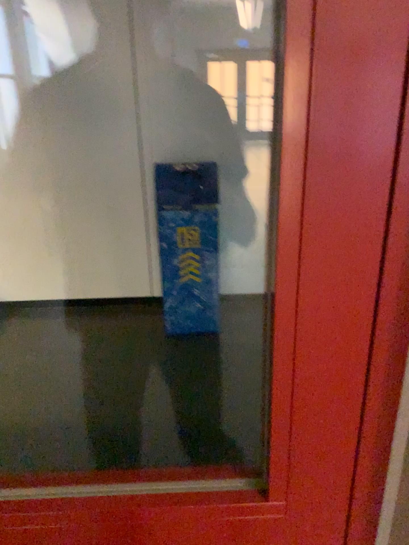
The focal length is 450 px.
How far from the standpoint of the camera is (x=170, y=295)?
3.63 ft

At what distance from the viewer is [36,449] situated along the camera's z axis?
205cm

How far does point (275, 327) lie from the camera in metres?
0.43

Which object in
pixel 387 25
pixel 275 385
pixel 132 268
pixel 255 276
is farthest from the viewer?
pixel 255 276

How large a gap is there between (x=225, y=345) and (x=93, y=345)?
2.75 ft

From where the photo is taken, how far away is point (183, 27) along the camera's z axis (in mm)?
2719

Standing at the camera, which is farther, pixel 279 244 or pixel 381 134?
pixel 279 244

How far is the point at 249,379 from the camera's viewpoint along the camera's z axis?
253cm

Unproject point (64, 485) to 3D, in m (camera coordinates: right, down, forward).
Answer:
(-0.16, 0.26, 0.53)

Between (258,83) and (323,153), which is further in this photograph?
(258,83)

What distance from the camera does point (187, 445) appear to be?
2062mm

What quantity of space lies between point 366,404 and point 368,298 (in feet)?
0.40

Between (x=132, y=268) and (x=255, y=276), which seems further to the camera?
(x=255, y=276)

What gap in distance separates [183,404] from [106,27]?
2158mm

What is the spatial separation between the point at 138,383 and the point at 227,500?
6.82 feet

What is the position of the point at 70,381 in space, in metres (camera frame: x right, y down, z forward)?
(-0.75, 0.64, 2.53)

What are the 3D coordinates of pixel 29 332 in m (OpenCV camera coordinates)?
(-1.18, 0.45, 3.07)

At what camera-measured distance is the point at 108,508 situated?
499 millimetres

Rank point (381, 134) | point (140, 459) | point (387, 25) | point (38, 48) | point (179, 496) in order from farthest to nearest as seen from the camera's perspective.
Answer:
point (38, 48) → point (140, 459) → point (179, 496) → point (381, 134) → point (387, 25)

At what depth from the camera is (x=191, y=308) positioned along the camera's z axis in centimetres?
113

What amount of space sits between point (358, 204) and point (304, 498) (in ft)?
1.09

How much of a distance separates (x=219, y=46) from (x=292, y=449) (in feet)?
9.07

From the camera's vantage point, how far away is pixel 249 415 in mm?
2258
